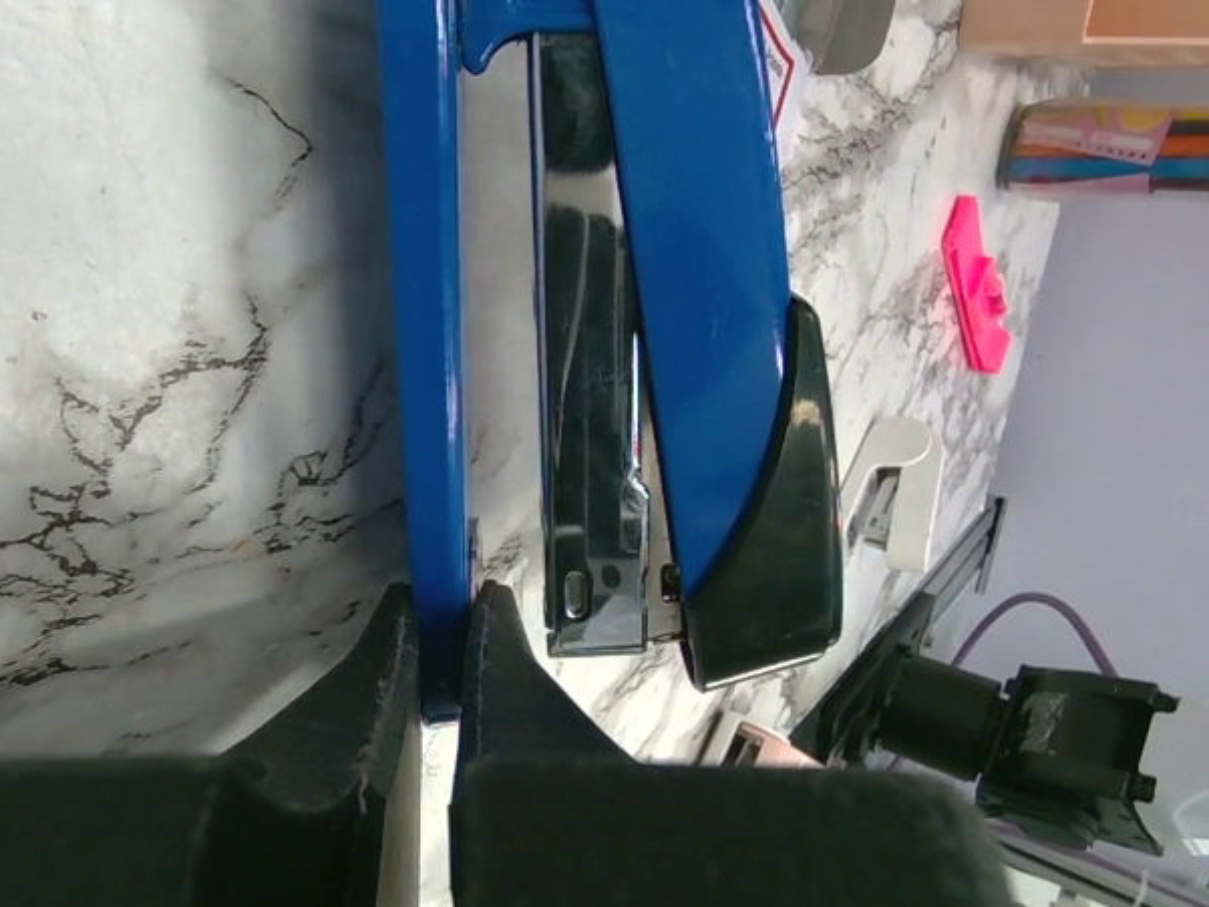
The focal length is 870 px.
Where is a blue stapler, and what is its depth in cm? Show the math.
Location: (688, 423)
Opposite edges: (400, 360), (821, 336)
Span in the image = √((821 - 400)² + (360 - 336)²) = 422 px
True span ≈ 5.6 cm
Distance from the camera = focal length × true span / span in the image = 870 × 5.6 / 422 = 11.5 cm
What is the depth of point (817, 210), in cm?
27.0
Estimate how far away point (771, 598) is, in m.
0.127
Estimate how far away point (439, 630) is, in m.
0.118
